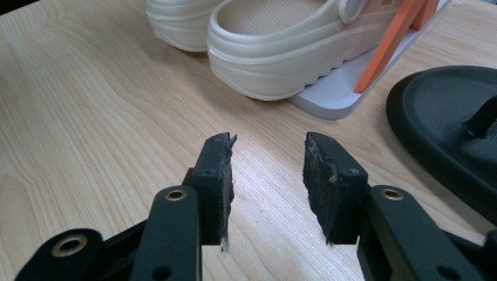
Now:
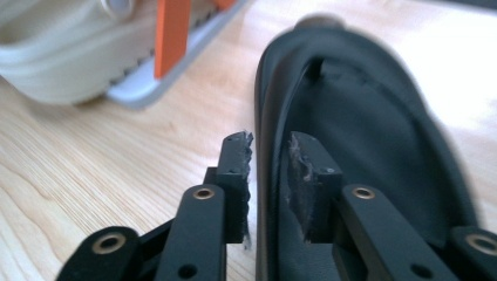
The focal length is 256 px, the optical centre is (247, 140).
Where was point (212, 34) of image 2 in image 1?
[401, 53]
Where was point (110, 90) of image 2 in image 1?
[301, 94]
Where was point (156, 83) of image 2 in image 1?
[355, 96]
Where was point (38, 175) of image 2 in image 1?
hidden
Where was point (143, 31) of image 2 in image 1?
[351, 38]
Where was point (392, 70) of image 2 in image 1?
out of view
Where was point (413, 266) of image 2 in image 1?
on the gripper
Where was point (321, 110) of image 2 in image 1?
out of view
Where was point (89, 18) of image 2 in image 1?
[323, 18]
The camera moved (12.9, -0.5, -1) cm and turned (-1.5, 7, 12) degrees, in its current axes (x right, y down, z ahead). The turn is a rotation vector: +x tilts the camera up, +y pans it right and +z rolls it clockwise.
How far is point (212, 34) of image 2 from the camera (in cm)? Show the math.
In image 1: (401, 53)
Lens distortion: small
With the camera's turn undone = (401, 53) rotated by (1.5, -7, -12) degrees = (342, 25)
Disparity in x = 342 - 212 = 130 px
Pixels from centre = 342 - 247 = 95 px
Depth = (focal length * move right - pixels from centre * move ahead) / disparity = (256 * 12.9 - 95 * (-1)) / 130 = (3302.4 - (-95)) / 130 = 3397.4 / 130 = 26.1 cm
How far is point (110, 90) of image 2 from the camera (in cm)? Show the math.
In image 1: (301, 94)
Lens distortion: small
With the camera's turn undone = (301, 94) rotated by (1.5, -7, -12) degrees = (258, 81)
Disparity in x = 258 - 110 = 148 px
Pixels from centre = 258 - 247 = 11 px
Depth = (focal length * move right - pixels from centre * move ahead) / disparity = (256 * 12.9 - 11 * (-1)) / 148 = (3302.4 - (-11)) / 148 = 3313.4 / 148 = 22.4 cm
